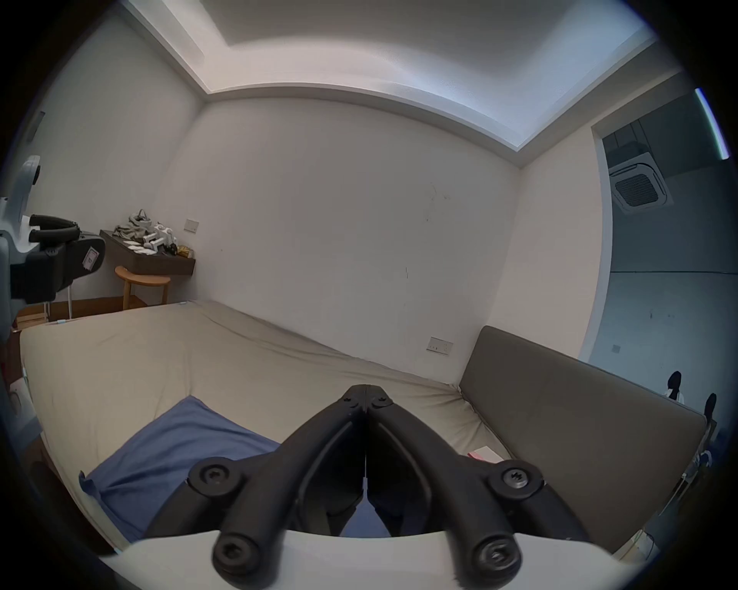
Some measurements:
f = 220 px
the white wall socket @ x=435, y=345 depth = 144.6 centimeters
